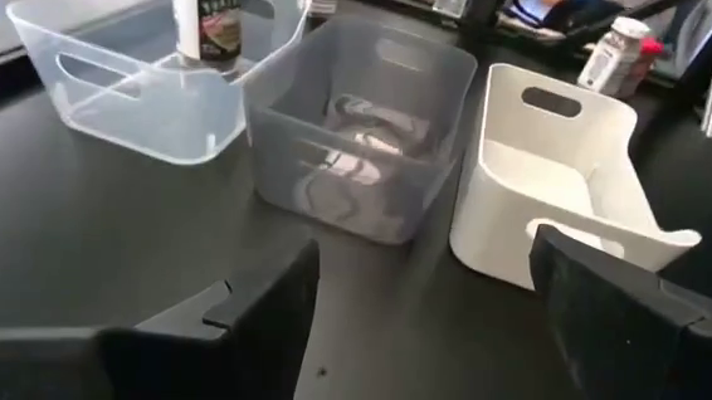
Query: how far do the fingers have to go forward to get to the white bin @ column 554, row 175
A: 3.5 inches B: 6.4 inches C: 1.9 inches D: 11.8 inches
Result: D
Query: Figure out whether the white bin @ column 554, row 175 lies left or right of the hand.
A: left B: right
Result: B
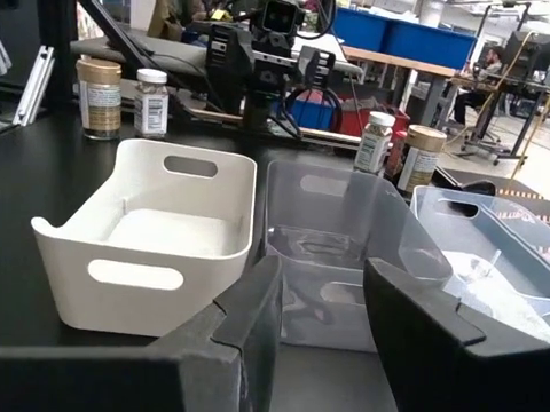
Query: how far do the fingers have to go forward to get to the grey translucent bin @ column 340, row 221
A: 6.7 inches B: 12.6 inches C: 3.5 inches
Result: B
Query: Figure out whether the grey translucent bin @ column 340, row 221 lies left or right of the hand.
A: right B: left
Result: A
